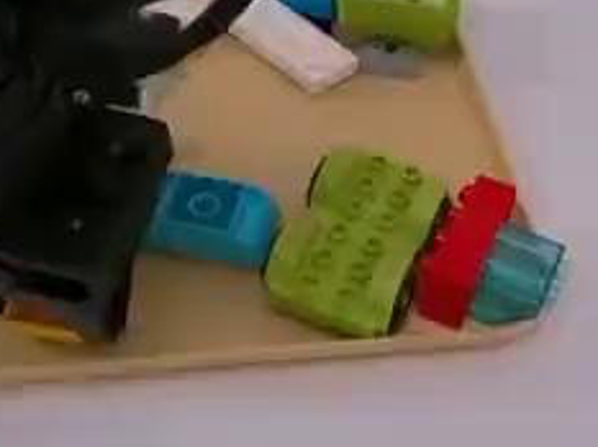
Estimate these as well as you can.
Counting the red block seen at x=468, y=253 and the green block seen at x=358, y=242, how many lie further left in the image than the green block seen at x=358, y=242: none or one? Answer: none
To crop this photo so the red block seen at x=468, y=253 stays in but the green block seen at x=358, y=242 is cut off, which side should I trim from, left or right? Answer: left
